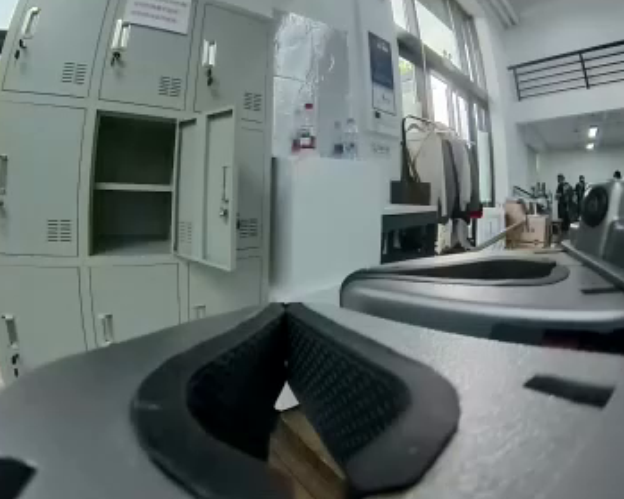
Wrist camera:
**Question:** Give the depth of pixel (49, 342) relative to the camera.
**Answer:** approx. 59.3 cm

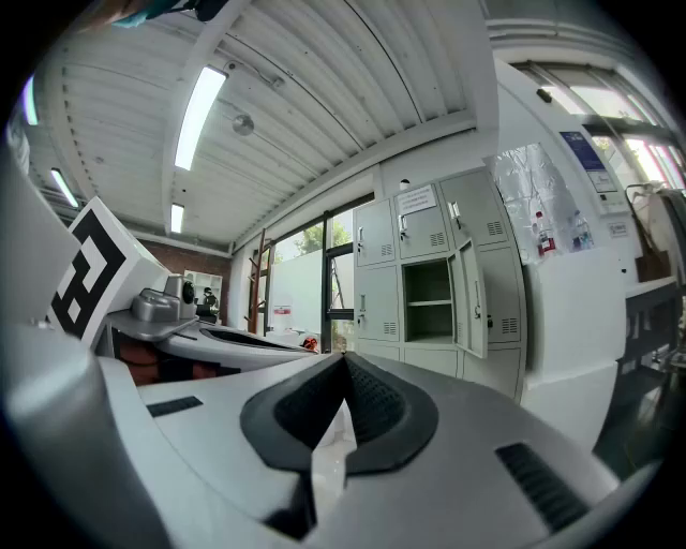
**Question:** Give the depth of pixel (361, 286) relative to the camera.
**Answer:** approx. 99.9 cm

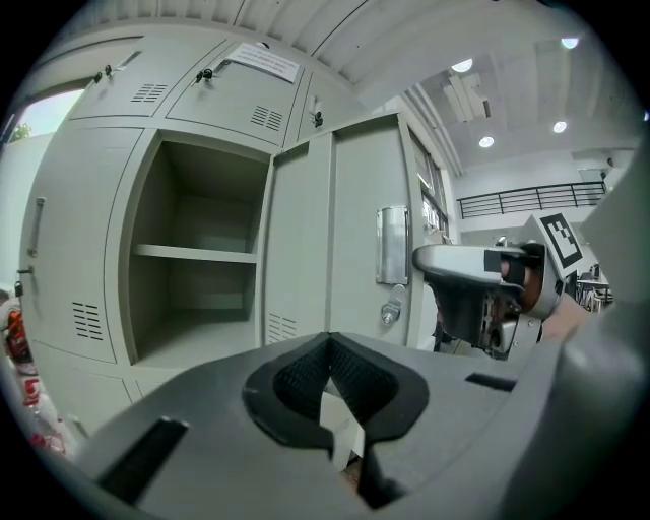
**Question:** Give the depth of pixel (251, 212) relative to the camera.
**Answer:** approx. 57.2 cm

